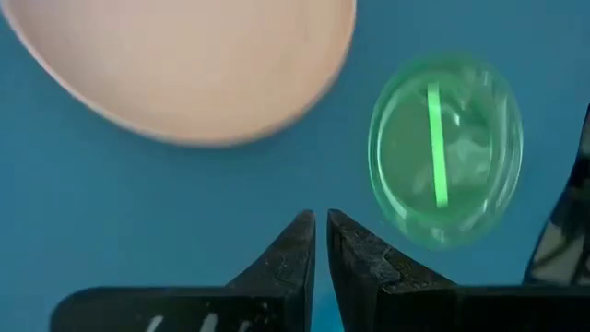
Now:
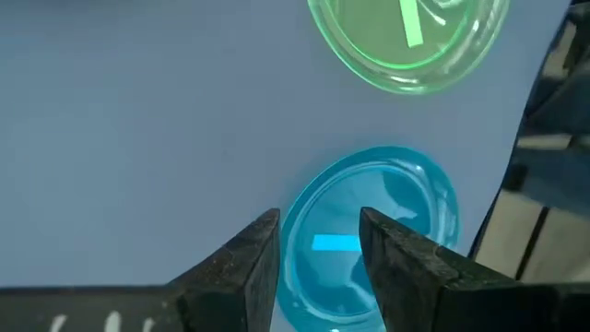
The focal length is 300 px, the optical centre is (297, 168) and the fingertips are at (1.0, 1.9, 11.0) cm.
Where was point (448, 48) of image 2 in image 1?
[469, 206]
